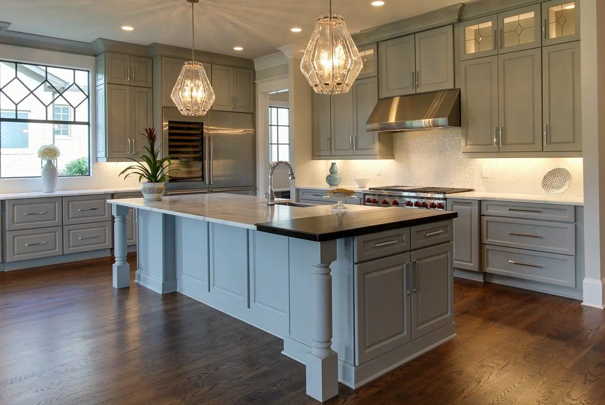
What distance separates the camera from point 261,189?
7.36 metres

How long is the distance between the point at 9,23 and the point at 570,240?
5956 mm

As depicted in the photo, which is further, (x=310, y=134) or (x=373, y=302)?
(x=310, y=134)

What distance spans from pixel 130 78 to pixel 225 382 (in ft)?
15.9

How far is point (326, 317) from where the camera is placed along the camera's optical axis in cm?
238

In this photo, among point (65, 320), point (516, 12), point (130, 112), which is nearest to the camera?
point (65, 320)

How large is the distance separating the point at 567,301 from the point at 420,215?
6.36 ft

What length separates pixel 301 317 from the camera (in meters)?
2.80

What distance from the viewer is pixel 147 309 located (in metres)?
3.85

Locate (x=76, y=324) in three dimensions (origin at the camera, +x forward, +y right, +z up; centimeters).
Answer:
(352, -165, -89)

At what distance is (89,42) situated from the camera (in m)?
6.16

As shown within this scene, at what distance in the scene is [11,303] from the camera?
13.4 ft

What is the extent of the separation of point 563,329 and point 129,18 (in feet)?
16.3

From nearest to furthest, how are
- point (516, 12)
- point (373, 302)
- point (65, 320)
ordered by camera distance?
1. point (373, 302)
2. point (65, 320)
3. point (516, 12)

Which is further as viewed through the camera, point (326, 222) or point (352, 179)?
point (352, 179)

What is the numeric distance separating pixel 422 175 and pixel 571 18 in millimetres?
2167

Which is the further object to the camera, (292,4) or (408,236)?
(292,4)

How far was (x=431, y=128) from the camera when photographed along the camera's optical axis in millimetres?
5016

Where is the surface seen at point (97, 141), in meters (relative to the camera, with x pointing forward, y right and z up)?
(6.34, -2.70, 0.80)

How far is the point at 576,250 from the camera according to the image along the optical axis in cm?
396

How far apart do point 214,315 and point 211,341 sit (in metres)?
0.53

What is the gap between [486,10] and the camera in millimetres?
4629

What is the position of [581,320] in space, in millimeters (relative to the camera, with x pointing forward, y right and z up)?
(3484, 2024, -858)
